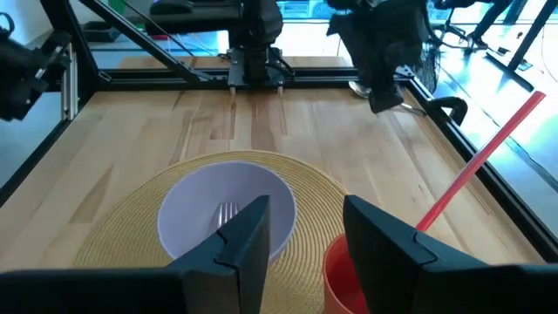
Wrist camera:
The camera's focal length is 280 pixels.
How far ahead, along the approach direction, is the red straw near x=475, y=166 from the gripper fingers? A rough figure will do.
10 cm more.
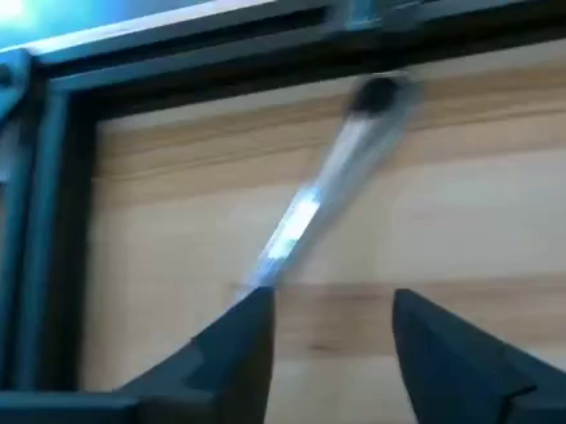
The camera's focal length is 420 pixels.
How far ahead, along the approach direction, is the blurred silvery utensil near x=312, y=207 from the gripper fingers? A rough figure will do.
5 cm more.
